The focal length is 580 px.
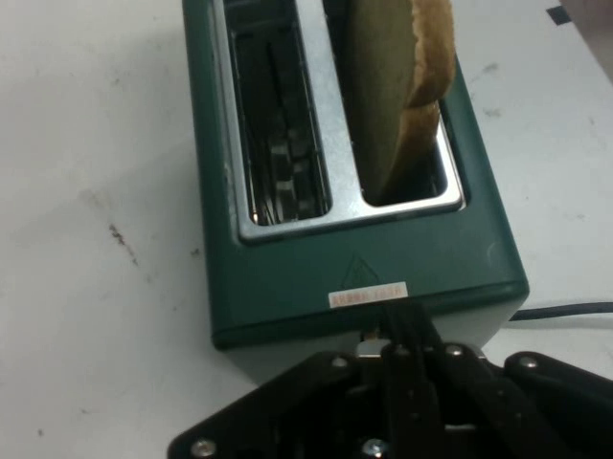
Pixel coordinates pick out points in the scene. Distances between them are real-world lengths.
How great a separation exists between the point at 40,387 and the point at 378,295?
281 millimetres

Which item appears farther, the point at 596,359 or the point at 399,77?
the point at 596,359

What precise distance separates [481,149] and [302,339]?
11.3cm

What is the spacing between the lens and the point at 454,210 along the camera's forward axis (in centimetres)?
24.1

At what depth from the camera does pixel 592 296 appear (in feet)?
1.258

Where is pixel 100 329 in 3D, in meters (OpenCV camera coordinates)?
(-0.145, 0.071, 0.409)

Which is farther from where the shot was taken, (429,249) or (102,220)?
(102,220)

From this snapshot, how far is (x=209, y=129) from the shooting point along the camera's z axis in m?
0.268

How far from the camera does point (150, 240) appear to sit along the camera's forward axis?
435 mm

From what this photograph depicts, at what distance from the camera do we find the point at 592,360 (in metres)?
0.367

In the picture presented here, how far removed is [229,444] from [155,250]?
341mm

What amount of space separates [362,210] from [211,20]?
134 millimetres

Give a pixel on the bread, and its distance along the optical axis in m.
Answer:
[393,87], 0.251 m

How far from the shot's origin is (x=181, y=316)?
1.335ft

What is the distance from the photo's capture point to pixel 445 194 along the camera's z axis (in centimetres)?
24.2

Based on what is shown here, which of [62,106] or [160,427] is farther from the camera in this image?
[62,106]

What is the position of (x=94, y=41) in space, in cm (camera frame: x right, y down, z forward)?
(-19.0, -16.8, 52.4)

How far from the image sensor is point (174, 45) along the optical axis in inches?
20.16
